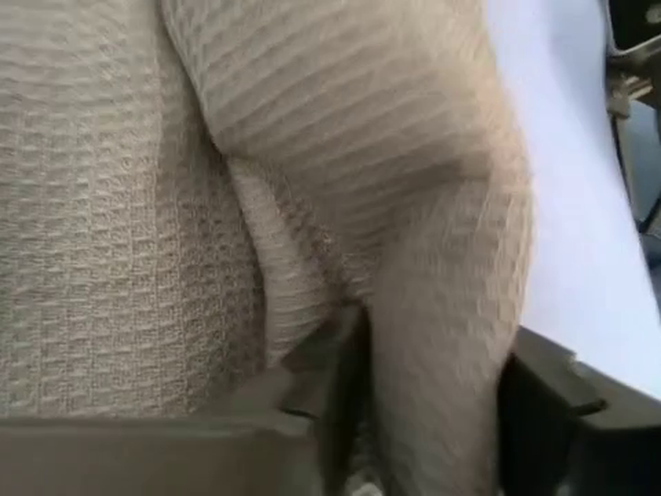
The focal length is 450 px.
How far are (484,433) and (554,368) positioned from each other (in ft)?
0.057

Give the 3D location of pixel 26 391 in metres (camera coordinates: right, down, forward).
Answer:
(-0.052, 0.025, 0.080)

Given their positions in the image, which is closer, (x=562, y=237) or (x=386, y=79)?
(x=386, y=79)

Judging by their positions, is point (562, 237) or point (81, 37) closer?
point (81, 37)

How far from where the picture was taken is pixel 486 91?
0.084 meters

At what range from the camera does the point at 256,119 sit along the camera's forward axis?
91mm

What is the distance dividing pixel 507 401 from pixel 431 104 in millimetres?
55

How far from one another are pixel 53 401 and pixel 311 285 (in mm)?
51

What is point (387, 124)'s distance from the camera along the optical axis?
0.272 ft

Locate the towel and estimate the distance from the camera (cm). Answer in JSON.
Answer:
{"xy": [130, 248], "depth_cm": 9.1}

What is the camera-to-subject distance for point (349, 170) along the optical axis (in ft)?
0.293

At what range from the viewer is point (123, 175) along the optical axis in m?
0.093

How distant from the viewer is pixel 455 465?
75 millimetres

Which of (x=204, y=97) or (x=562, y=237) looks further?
(x=562, y=237)

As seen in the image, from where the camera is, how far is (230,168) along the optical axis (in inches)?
3.97

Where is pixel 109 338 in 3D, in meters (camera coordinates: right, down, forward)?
(-0.041, 0.017, 0.086)

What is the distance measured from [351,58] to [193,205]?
0.045 metres

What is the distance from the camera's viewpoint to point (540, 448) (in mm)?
65
